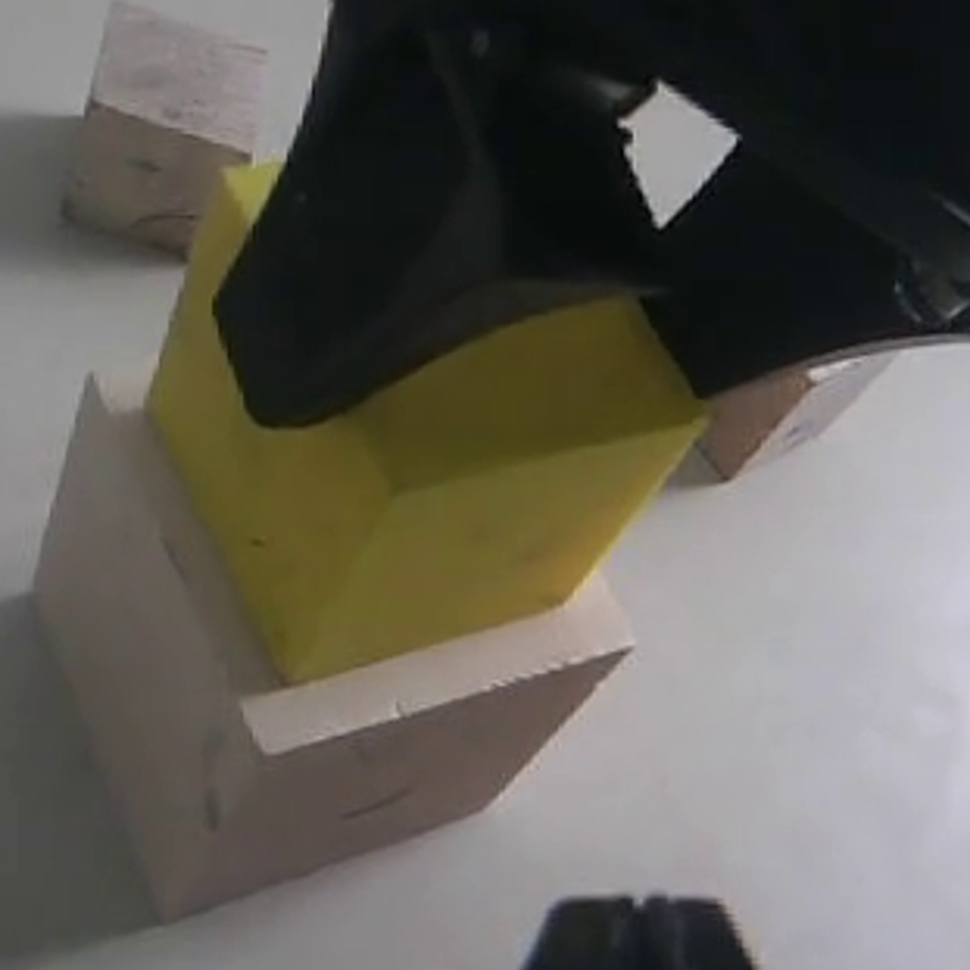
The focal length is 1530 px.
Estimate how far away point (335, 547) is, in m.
0.227
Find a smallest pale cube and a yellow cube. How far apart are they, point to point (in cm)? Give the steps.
Smallest pale cube: pixel (176, 98), depth ≈ 36.7 cm
Yellow cube: pixel (438, 516), depth ≈ 22.4 cm
Difference in the image plane ≈ 13.4 cm
Depth difference = 36.7 − 22.4 = 14.3 cm
Straight-line distance = √(difference in the image plane² + depth difference²) = √(13.4² + 14.3²) = 19.6 cm
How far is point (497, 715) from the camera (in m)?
0.291
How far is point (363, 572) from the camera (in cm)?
22.8
